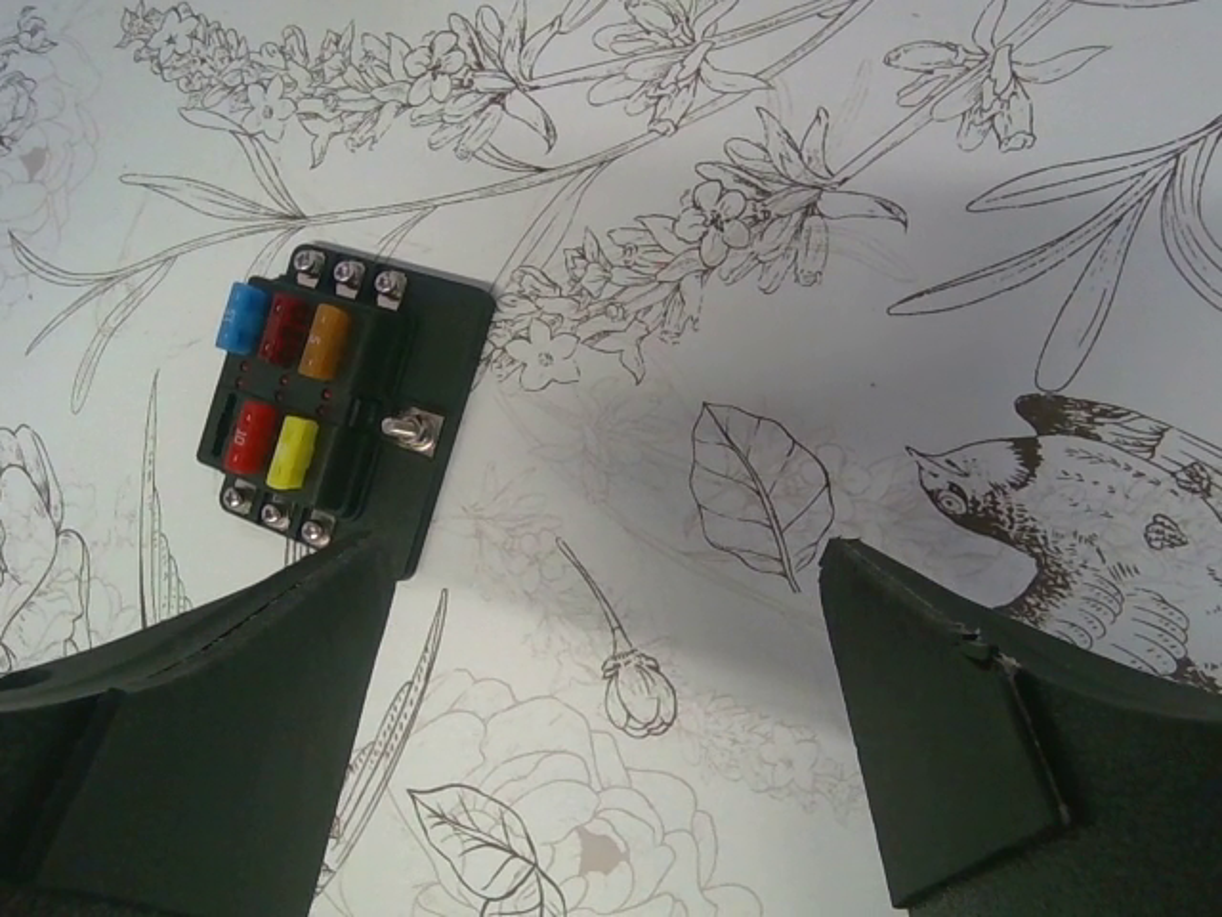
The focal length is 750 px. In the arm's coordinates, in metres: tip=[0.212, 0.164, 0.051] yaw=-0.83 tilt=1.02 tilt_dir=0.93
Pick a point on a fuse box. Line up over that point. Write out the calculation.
Fuse box: pixel (354, 348)
Going straight down, the gripper lands at: (650, 552)
Offset right in the picture ≈ -0.075 m
Offset up in the picture ≈ 0.054 m
Picture right, in the arm's axes = (cos(yaw), sin(yaw)) = (cos(-0.83), sin(-0.83)) = (0.675, -0.738)
Picture up, in the arm's axes = (-sin(yaw), cos(yaw)) = (0.738, 0.675)
Move = offset right × picture right + offset up × picture up = -0.075 × (0.675, -0.738) + 0.054 × (0.738, 0.675) = (-0.011, 0.092) m
Target = tip + move = (0.212, 0.164) + (-0.011, 0.092) = (0.201, 0.256) m
Distance to move = √((-0.011)² + 0.092²) = 0.093 m
Lined up before moving (within 0.02 m)? 0.093 ≥ 0.02, so no
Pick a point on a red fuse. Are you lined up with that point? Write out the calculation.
Red fuse: pixel (252, 440)
Going straight down, the gripper lands at: (650, 552)
Offset right in the picture ≈ -0.101 m
Offset up in the picture ≈ 0.030 m
Picture right, in the arm's axes = (cos(yaw), sin(yaw)) = (cos(-0.83), sin(-0.83)) = (0.675, -0.738)
Picture up, in the arm's axes = (-sin(yaw), cos(yaw)) = (0.738, 0.675)
Move = offset right × picture right + offset up × picture up = -0.101 × (0.675, -0.738) + 0.030 × (0.738, 0.675) = (-0.046, 0.095) m
Target = tip + move = (0.212, 0.164) + (-0.046, 0.095) = (0.166, 0.259) m
Distance to move = √((-0.046)² + 0.095²) = 0.106 m
Lined up (within 0.02 m)? 0.106 ≥ 0.02, so no
